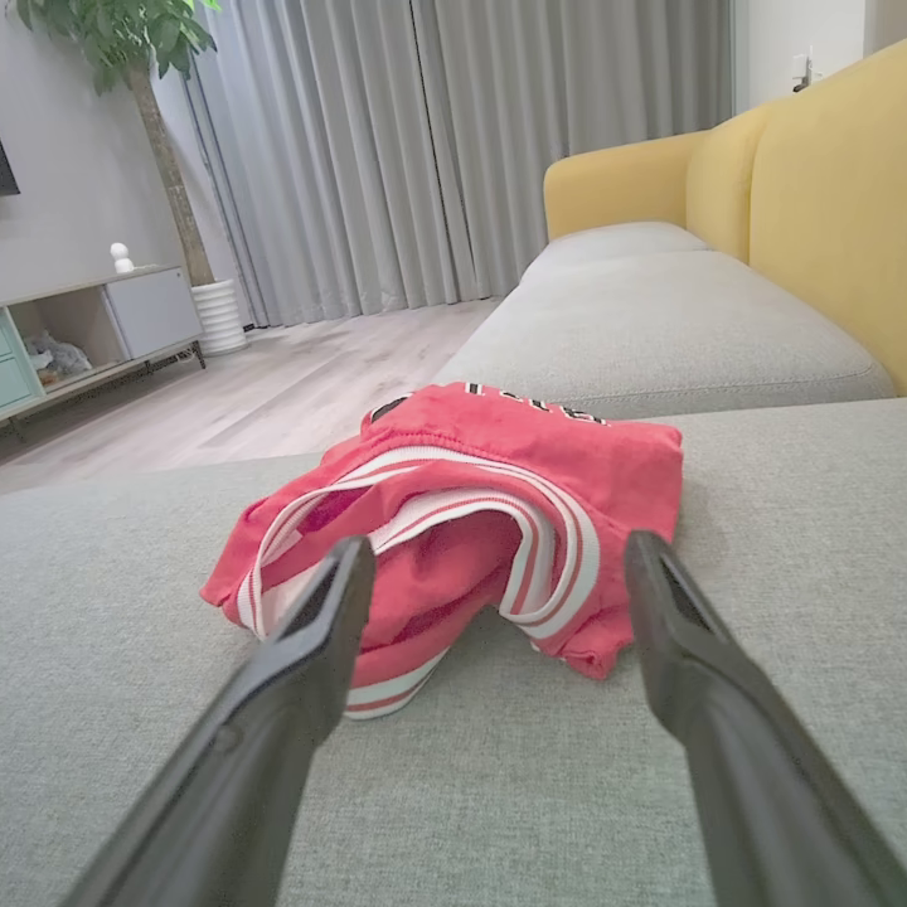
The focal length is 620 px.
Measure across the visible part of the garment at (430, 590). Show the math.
Physical size: about 14.1 cm
Edges: (406, 702), (476, 384)
Apparent size = sqrt((476 - 406)^2 + (702 - 384)^2) = 326 px
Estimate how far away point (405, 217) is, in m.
3.700
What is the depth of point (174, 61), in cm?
281.0
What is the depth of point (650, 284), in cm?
111.7
